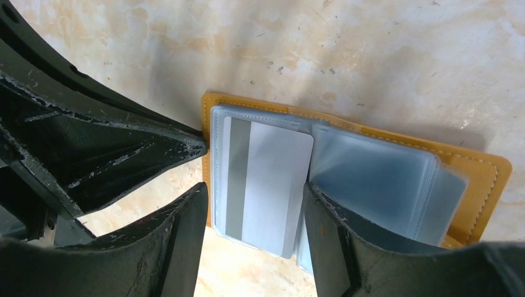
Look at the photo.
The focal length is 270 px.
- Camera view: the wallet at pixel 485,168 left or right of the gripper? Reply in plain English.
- Compared with the jaws, the wallet at pixel 485,168 is off to the right.
